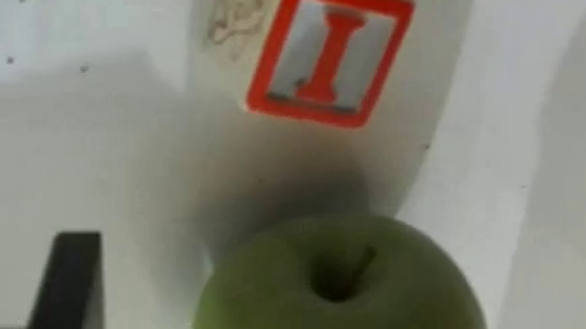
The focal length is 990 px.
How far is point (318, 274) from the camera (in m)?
0.227
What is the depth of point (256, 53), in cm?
20.3
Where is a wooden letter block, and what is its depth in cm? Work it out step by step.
Location: (307, 27)
Edges: (215, 4), (388, 74)
Apparent size = sqrt((388 - 215)**2 + (74 - 4)**2) = 187 px
Physical size ~ 4.1 cm
Distance from the camera = focal length * physical size / apparent size = 990 * 4.1 / 187 = 21.7 cm
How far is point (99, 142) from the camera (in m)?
0.234
